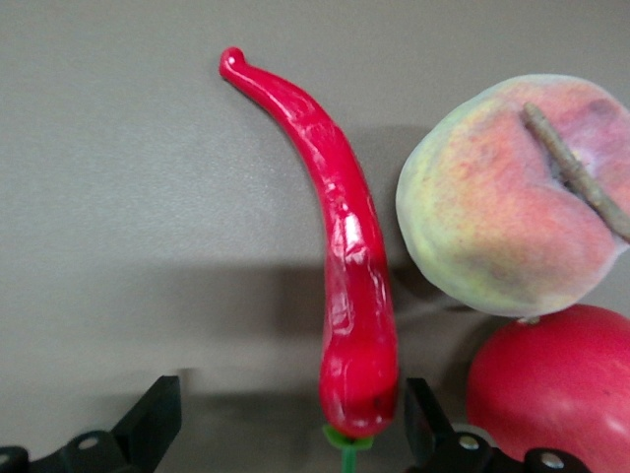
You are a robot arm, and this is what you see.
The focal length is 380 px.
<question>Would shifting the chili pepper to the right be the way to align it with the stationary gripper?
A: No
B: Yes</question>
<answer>A</answer>
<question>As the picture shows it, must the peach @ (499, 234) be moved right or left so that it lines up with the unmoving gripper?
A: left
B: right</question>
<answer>A</answer>
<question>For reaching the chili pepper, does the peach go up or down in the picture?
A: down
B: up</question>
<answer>A</answer>
